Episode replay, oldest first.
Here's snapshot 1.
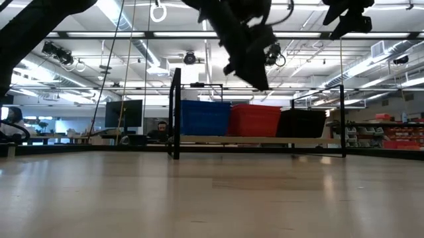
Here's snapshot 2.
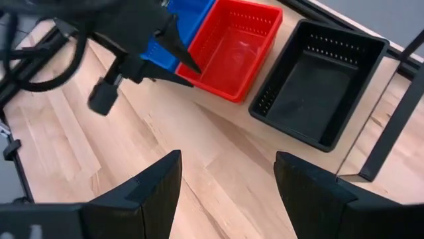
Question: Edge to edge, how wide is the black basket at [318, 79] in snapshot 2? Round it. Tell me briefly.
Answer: That'd be about 0.12 m.

